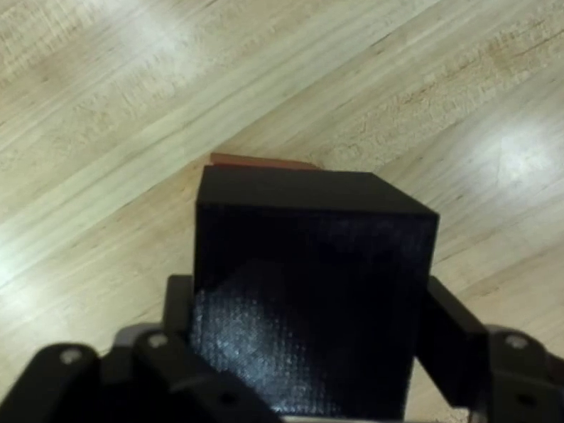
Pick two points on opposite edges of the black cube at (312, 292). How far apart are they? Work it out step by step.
Actual size ≈ 6.3 cm
Endpoints: (193, 282), (420, 302)
Size in the image = √((420 − 193)² + (302 − 282)²) = 228 px
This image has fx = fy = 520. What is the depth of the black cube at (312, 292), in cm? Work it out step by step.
Distance from the camera = focal length × actual size ÷ size in the image = 520 × 6.3 ÷ 228 = 14.4 cm
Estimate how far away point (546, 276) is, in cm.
26.9
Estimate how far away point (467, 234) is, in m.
0.265
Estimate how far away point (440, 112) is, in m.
0.251
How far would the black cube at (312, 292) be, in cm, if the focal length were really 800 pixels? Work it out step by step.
Distance from the camera = focal length × actual size ÷ size in the image = 800 × 6.3 ÷ 228 = 22.1 cm
